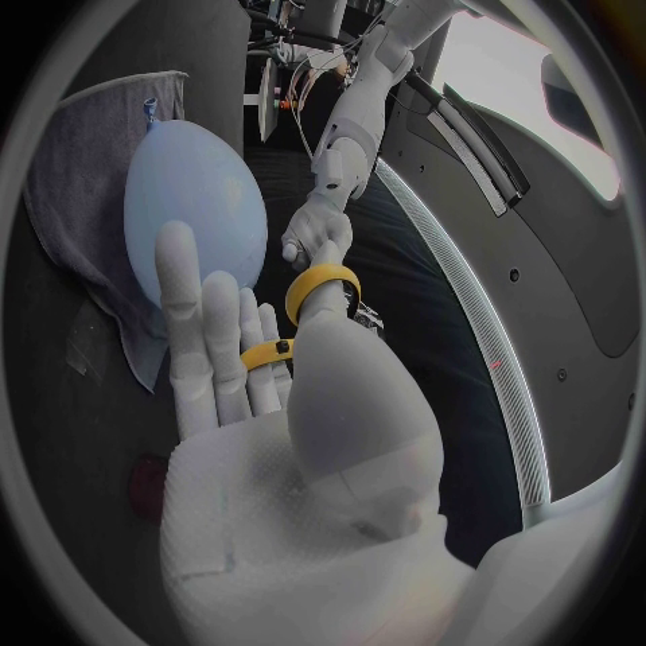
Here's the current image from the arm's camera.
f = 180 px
the spot at pixel <466, 447> or the spot at pixel <238, 143> nearer to camera -> spot at pixel <238, 143>
Work out how far the spot at pixel <440, 377> is from the camera's viewpoint. In millimetres, please. Leave out the unit. -> 908
The spot at pixel <431, 152> and the spot at pixel <466, 447>: distance? In millimetres, please. Leave out the unit. -> 2198
